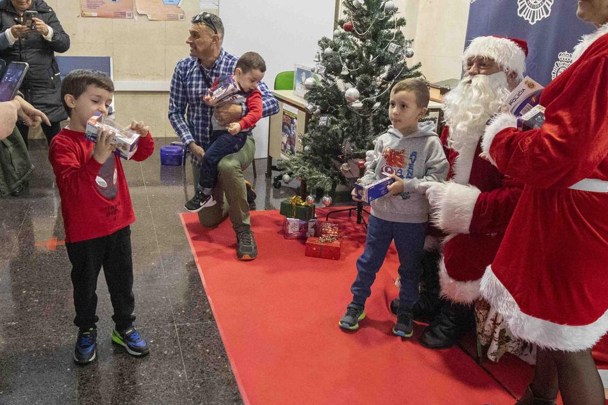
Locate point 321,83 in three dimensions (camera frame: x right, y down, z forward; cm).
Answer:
(11, -89, 430)

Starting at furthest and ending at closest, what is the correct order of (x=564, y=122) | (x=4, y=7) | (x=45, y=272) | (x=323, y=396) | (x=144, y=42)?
(x=144, y=42) → (x=4, y=7) → (x=45, y=272) → (x=323, y=396) → (x=564, y=122)

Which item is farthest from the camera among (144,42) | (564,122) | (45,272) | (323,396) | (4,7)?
(144,42)

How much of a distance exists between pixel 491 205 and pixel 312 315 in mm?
1138

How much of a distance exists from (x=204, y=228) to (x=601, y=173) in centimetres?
293

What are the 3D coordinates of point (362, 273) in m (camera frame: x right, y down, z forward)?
(0.29, 0.36, 3.05)

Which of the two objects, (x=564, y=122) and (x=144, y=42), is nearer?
(x=564, y=122)

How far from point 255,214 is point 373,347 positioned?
6.64 ft

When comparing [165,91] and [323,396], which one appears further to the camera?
[165,91]

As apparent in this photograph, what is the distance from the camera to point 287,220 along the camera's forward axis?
4.32 meters

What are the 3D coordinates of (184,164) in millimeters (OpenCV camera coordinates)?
(-1003, -322, 4709)

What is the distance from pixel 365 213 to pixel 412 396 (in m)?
2.14

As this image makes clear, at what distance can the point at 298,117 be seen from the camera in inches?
205

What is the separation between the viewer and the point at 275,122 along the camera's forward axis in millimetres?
5813

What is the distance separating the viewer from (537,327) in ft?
6.61

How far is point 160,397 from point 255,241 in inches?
70.0

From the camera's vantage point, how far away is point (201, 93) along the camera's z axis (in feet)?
13.1

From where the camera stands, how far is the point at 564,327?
78.2 inches

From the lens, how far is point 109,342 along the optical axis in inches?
109

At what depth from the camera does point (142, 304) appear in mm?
3157

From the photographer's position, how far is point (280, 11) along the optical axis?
672 centimetres

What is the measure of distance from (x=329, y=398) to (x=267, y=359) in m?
0.37

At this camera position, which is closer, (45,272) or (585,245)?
(585,245)
